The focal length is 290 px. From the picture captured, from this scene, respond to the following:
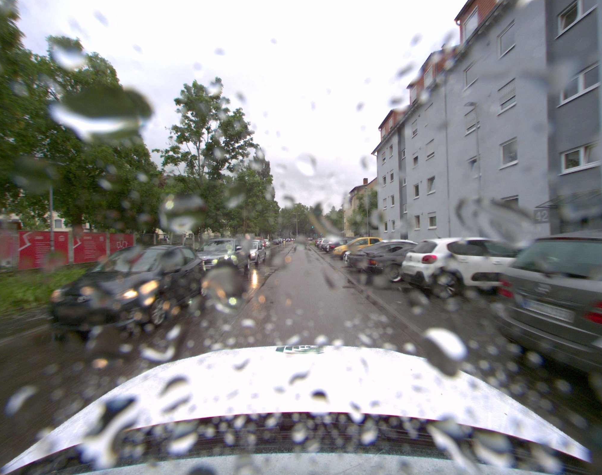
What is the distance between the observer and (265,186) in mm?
33660

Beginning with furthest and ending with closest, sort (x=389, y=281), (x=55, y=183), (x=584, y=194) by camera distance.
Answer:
(x=55, y=183) → (x=584, y=194) → (x=389, y=281)

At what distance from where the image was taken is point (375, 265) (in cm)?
1001

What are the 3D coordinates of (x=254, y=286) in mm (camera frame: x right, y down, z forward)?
(-1491, 1546, 9166)

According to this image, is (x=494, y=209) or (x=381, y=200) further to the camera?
(x=381, y=200)

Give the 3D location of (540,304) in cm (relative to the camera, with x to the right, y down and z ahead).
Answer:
(243, 67, 300)

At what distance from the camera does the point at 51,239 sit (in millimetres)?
11601

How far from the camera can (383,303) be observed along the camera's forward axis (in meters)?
6.66

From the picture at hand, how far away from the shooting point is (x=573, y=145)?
37.2 feet

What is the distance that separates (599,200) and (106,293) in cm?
1487

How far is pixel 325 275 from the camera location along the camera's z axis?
12080 millimetres

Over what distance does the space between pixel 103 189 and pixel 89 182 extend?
1261 mm

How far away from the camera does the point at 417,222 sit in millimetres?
26195

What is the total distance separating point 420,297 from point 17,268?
13.8m

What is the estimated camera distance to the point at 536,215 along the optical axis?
12.9m

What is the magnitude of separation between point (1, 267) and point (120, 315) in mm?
9324

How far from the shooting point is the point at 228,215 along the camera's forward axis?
118 ft

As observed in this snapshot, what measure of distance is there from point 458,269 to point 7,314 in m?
10.3

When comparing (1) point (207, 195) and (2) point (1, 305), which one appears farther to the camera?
(1) point (207, 195)

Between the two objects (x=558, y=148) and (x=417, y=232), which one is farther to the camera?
(x=417, y=232)

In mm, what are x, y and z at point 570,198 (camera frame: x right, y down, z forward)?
(10540, -1527, 11544)

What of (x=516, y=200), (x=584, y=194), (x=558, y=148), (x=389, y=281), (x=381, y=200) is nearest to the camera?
(x=389, y=281)

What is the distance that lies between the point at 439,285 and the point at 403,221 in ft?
78.7
